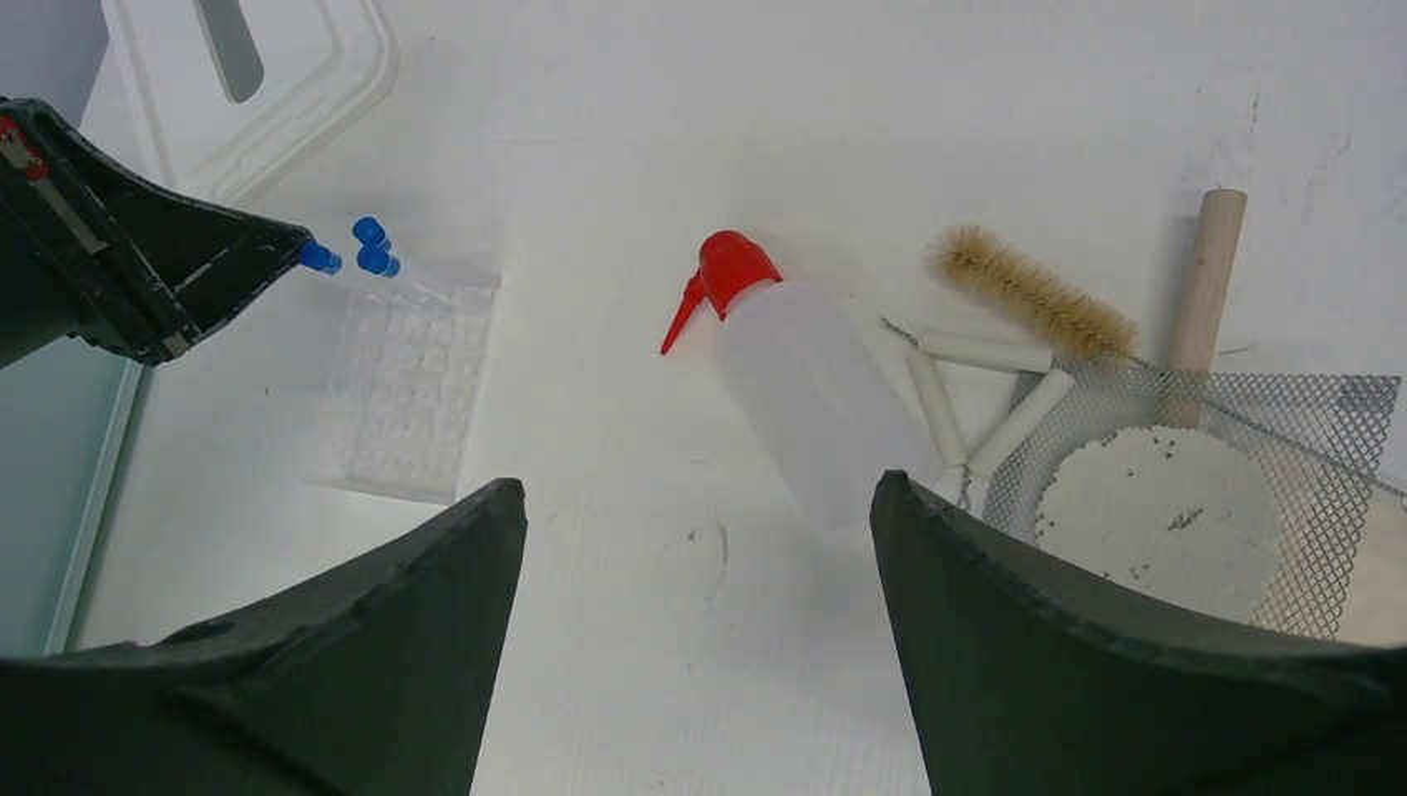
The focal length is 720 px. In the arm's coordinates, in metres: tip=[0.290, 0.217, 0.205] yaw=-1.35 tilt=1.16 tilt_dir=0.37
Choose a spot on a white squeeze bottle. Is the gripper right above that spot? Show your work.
White squeeze bottle: pixel (837, 430)
Where the gripper would land: (844, 542)
Offset right in the picture ≈ 0.006 m
Offset up in the picture ≈ 0.043 m
Picture right, in the arm's axes = (cos(yaw), sin(yaw)) = (cos(-1.35), sin(-1.35)) = (0.219, -0.976)
Picture up, in the arm's axes = (-sin(yaw), cos(yaw)) = (0.976, 0.219)
Move = offset right * picture right + offset up * picture up = 0.006 * (0.219, -0.976) + 0.043 * (0.976, 0.219) = (0.043, 0.004) m
New position = tip + move = (0.290, 0.217) + (0.043, 0.004) = (0.333, 0.221) m
Distance to move = sqrt(0.043^2 + 0.004^2) = 0.043 m
Lined up (within 0.02 m)? 0.043 >= 0.02, so no
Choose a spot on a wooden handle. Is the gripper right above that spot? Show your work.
Wooden handle: pixel (1223, 203)
Where the gripper would land: (844, 542)
Offset right in the picture ≈ 0.157 m
Offset up in the picture ≈ 0.123 m
Picture right, in the arm's axes = (cos(yaw), sin(yaw)) = (cos(-1.35), sin(-1.35)) = (0.219, -0.976)
Picture up, in the arm's axes = (-sin(yaw), cos(yaw)) = (0.976, 0.219)
Move = offset right * picture right + offset up * picture up = 0.157 * (0.219, -0.976) + 0.123 * (0.976, 0.219) = (0.154, -0.126) m
New position = tip + move = (0.290, 0.217) + (0.154, -0.126) = (0.444, 0.091) m
Distance to move = sqrt(0.154^2 + (-0.126)^2) = 0.199 m
Lined up (within 0.02 m)? 0.199 >= 0.02, so no
